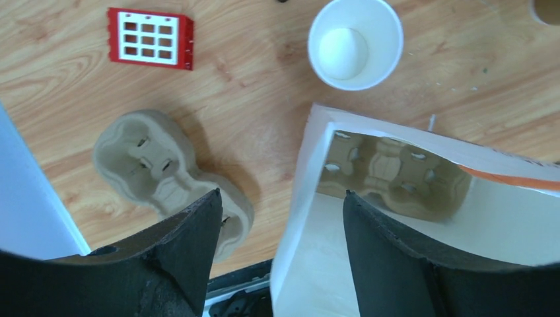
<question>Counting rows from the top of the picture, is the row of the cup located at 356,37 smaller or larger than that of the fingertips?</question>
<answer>The row number is smaller for the cup located at 356,37.</answer>
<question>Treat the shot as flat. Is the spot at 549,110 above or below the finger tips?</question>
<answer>The spot at 549,110 appears above the finger tips in the shot.</answer>
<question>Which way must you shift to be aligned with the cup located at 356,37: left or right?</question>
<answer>The answer is right.</answer>
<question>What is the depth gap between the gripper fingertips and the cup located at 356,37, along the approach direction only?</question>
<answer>25.3 cm along the approach axis.</answer>
